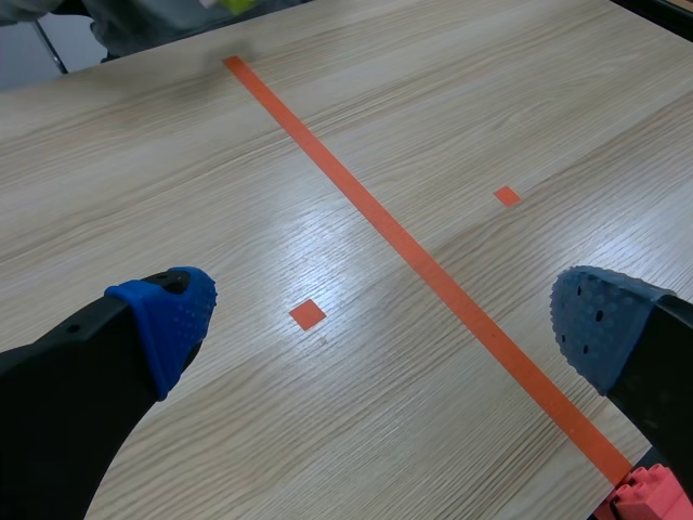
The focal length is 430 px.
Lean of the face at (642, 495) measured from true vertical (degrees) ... 4
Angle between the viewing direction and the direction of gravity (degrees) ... 32
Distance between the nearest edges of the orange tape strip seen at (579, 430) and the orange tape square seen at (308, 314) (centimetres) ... 8.0
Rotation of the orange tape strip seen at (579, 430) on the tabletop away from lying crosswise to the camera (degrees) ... 54
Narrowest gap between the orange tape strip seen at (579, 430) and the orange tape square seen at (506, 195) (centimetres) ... 9.3
